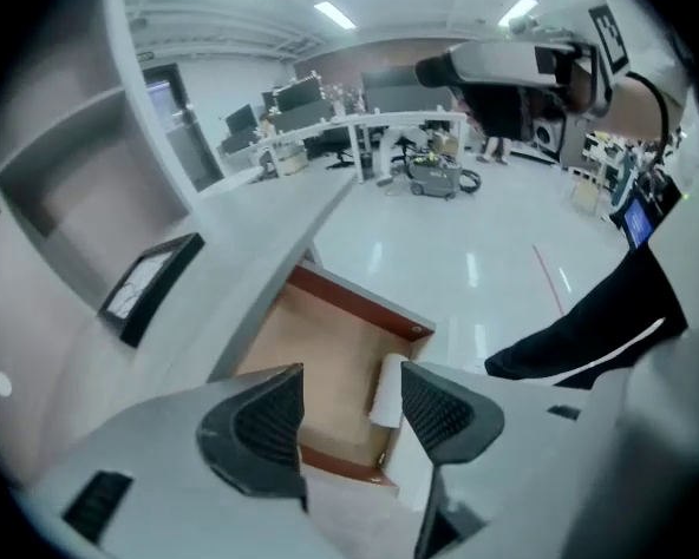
Where in the image can you see a small white roll? -> <387, 390>
The surface at <301, 274>: more than 40 cm from the lens or not? -> No
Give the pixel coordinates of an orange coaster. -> No orange coaster in view, so I can't say.
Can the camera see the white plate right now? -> No
